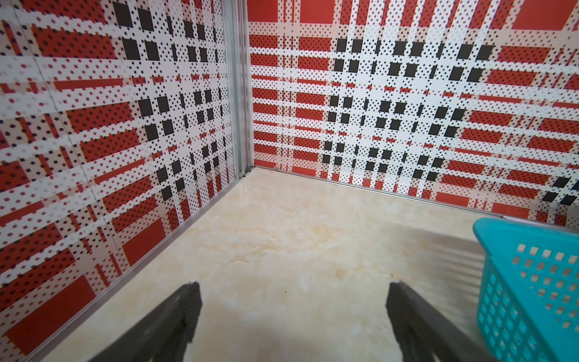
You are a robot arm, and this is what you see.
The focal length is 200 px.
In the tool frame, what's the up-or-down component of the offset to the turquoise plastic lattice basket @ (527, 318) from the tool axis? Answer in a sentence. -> In the gripper's frame, the turquoise plastic lattice basket sits relative to its pointing line, up or down, at 5.4 cm down.
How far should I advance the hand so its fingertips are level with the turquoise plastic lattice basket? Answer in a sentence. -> The forward distance from the fingertips along the tool axis to the turquoise plastic lattice basket is 2.0 cm.
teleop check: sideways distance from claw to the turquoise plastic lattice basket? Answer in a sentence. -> The TCP must translate sideways to align with the turquoise plastic lattice basket, by 16.1 cm right.
